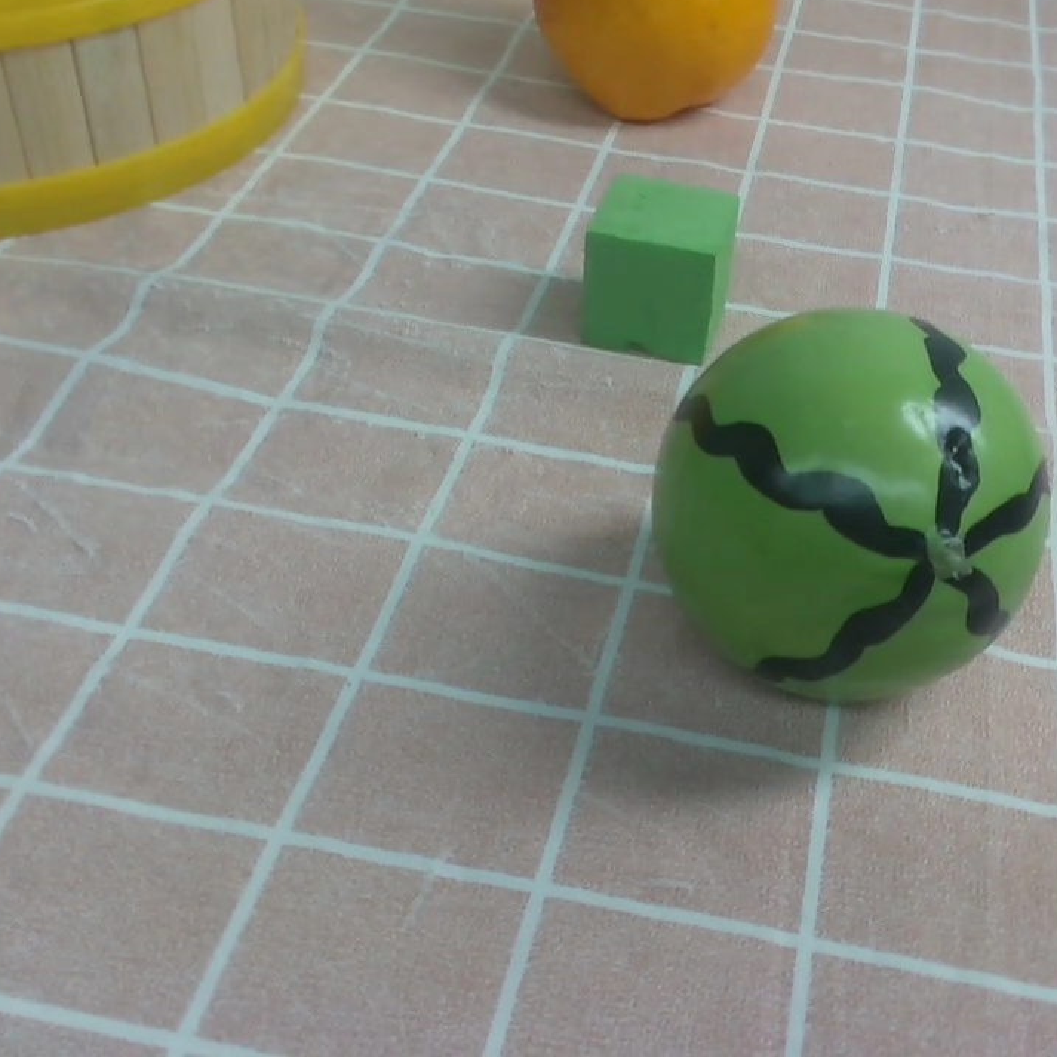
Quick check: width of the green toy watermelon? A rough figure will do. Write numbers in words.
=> seven centimetres
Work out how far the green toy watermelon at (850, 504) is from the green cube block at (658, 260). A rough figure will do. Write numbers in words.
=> fourteen centimetres
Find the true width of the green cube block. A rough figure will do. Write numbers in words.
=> four centimetres
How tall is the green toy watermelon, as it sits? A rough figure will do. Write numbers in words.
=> seven centimetres
